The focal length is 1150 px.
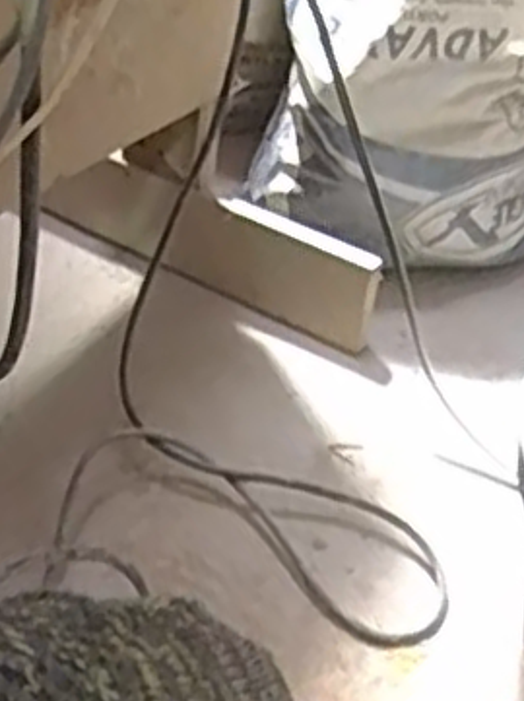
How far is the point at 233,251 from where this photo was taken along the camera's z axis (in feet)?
3.527

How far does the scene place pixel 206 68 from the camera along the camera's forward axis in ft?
3.123

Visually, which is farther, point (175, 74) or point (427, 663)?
point (175, 74)

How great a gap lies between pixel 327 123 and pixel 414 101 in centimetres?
7.7

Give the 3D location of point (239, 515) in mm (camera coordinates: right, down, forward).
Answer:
(-18, 122, 895)

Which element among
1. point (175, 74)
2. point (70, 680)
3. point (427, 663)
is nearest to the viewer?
point (70, 680)

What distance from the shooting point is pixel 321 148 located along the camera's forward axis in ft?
3.419

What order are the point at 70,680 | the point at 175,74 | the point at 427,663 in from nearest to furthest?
the point at 70,680 < the point at 427,663 < the point at 175,74

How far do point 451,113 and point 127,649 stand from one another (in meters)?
0.764

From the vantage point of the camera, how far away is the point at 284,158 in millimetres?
1089

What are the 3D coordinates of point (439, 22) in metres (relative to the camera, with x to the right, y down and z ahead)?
(0.149, -0.276, 0.960)

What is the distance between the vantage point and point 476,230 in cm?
107.7

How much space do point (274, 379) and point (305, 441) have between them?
0.069 m

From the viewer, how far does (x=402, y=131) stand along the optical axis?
100.3 centimetres

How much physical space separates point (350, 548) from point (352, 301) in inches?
9.40

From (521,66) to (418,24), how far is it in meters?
0.112

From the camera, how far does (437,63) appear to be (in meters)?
0.980

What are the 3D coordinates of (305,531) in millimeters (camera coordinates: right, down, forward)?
(31, 133, 894)

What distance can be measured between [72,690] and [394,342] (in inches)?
30.71

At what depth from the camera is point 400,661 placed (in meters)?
0.823

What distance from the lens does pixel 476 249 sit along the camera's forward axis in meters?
1.093
